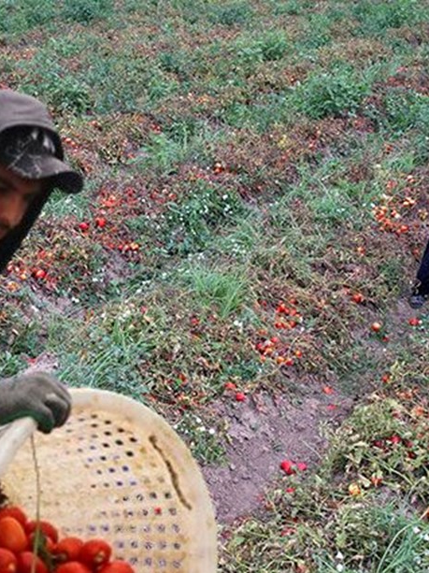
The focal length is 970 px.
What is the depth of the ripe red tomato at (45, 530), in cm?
222.1
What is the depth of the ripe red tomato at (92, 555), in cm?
214.5
